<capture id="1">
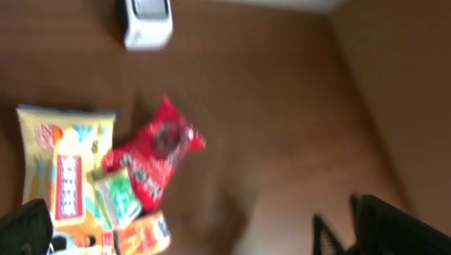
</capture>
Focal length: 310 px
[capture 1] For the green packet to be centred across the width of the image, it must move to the right.
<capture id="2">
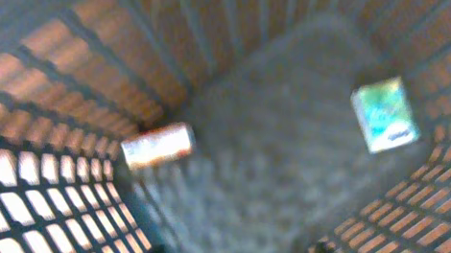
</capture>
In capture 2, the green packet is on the right.
